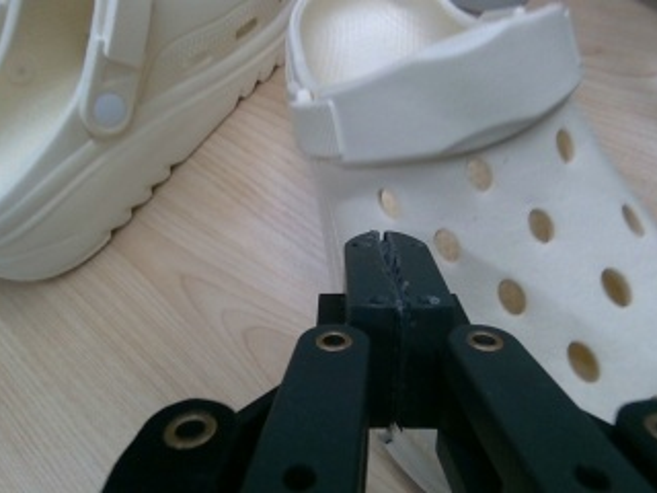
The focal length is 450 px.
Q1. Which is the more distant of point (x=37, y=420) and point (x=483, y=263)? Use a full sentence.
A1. Seen from the camera, of point (x=37, y=420) and point (x=483, y=263) the further one is point (x=37, y=420).

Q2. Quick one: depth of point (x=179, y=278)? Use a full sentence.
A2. In camera coordinates, point (x=179, y=278) has a depth of 220 millimeters.

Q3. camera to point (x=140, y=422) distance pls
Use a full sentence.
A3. The image puts point (x=140, y=422) at a depth of 190 millimeters.

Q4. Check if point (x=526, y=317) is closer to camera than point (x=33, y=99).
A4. Yes.

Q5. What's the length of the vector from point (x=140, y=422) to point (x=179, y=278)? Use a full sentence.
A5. As the crow flies, point (x=140, y=422) to point (x=179, y=278) is 66 millimeters.

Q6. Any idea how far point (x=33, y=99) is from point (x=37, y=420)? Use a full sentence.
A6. The actual distance between point (x=33, y=99) and point (x=37, y=420) is close to 165 millimeters.

